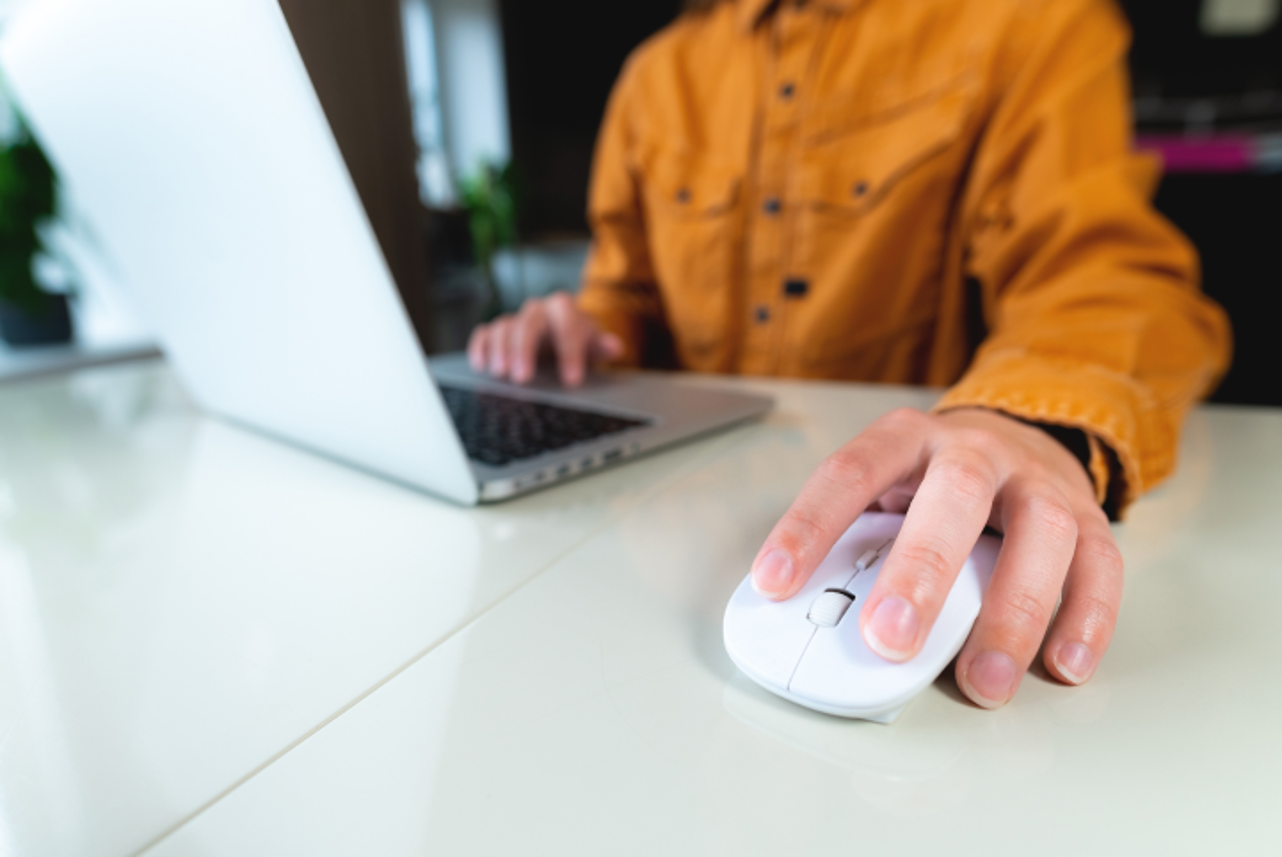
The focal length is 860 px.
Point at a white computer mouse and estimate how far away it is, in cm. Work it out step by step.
Location: (833, 637)
Edge pixels: (737, 662), (985, 587)
Size in pixels = sqrt((985 - 737)^2 + (662 - 587)^2) = 259 px
Physical size: about 6.3 cm
Distance = focal length * physical size / size in pixels = 860 * 6.3 / 259 = 20.9 cm
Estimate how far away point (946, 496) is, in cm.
22.5
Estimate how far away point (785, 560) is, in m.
0.219
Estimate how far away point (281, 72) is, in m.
0.232
